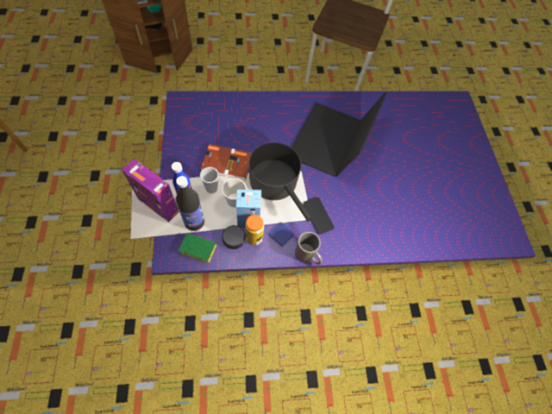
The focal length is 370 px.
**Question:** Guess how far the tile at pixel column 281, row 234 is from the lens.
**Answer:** Approx. 1.37m.

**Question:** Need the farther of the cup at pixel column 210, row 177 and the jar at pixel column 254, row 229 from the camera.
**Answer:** The cup.

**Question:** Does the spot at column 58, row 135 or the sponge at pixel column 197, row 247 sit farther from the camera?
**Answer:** The spot at column 58, row 135.

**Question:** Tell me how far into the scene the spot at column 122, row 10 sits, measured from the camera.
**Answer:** Approx. 2.32m.

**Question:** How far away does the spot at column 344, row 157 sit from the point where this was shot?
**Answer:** Approx. 1.53m.

